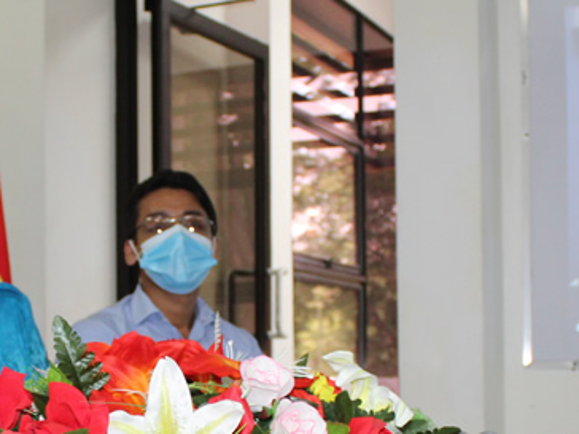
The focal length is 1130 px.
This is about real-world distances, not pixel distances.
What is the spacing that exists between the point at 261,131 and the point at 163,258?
2285mm

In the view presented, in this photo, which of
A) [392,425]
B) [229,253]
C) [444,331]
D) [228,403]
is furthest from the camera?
[229,253]

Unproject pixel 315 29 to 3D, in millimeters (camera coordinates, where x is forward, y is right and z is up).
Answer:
(6464, 134, 1039)

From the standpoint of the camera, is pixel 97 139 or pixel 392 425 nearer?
pixel 392 425

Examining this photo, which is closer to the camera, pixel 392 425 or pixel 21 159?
pixel 392 425

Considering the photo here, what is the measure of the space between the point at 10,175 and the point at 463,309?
1524 mm

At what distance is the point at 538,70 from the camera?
11.9 ft

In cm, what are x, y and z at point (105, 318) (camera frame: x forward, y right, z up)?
(262, -43, -24)

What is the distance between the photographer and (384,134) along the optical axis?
9.04m

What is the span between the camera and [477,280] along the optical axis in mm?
3364

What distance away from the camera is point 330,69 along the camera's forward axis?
6680 millimetres

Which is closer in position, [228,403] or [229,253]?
[228,403]

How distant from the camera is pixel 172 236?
263 cm

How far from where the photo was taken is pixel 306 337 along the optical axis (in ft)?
21.3

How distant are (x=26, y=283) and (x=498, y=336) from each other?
4.94 feet

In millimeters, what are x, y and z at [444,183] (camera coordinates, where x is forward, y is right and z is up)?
(3425, 450, 95)

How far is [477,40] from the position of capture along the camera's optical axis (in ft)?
11.3

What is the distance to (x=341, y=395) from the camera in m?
1.12

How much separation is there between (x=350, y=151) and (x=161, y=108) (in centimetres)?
286

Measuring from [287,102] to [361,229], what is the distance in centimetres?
186

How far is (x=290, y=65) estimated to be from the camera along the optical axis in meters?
5.35

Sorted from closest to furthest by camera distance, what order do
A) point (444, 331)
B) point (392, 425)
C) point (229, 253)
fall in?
1. point (392, 425)
2. point (444, 331)
3. point (229, 253)

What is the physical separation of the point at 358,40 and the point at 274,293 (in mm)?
2556
